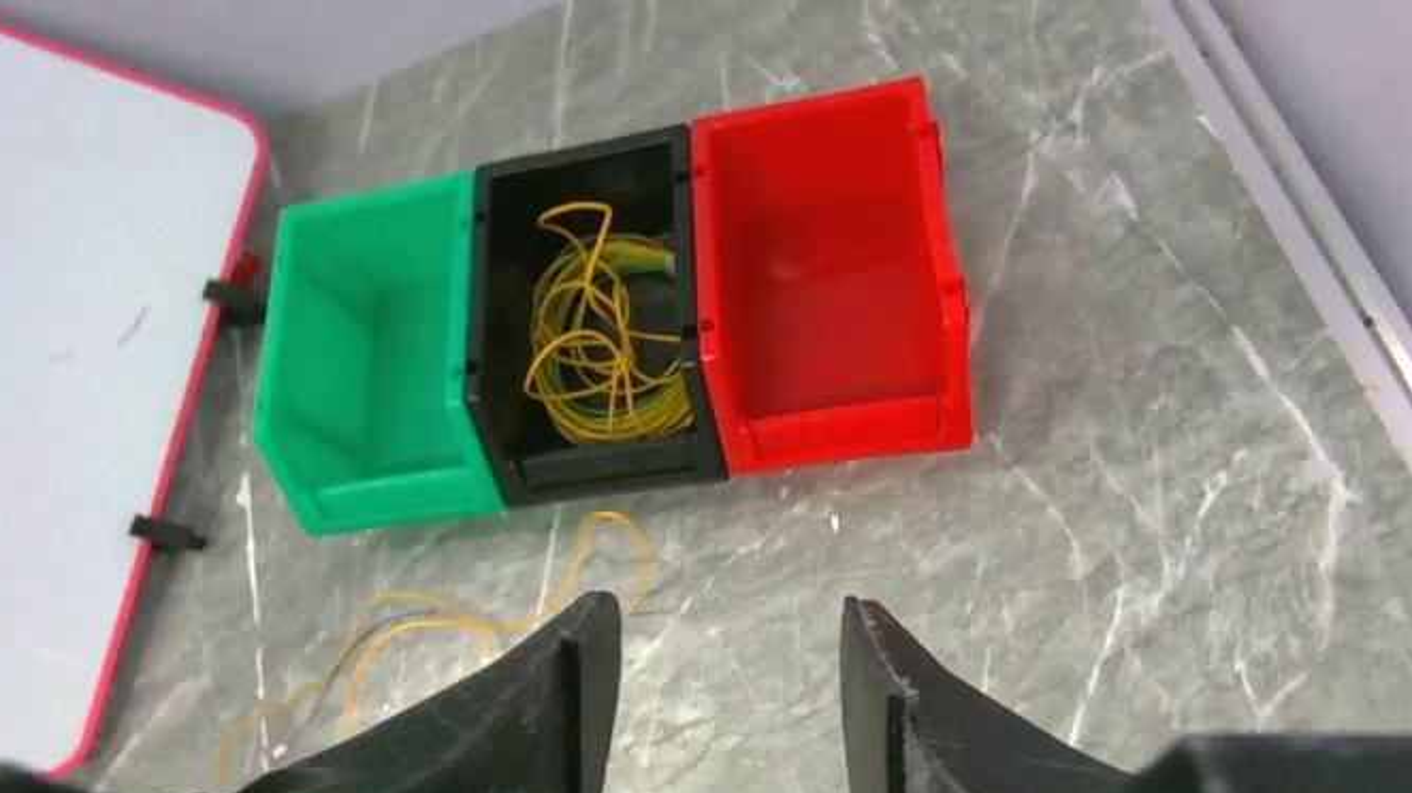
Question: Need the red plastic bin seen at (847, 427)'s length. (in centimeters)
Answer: 18.3 cm

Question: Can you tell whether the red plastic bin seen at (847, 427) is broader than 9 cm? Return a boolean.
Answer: true

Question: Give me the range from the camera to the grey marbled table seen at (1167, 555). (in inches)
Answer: 17.1 in

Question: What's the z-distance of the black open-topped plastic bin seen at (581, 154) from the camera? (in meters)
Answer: 0.486 m

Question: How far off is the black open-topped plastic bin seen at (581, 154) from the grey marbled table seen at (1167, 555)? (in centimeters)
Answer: 35.8 cm

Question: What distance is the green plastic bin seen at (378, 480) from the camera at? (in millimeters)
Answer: 487 mm

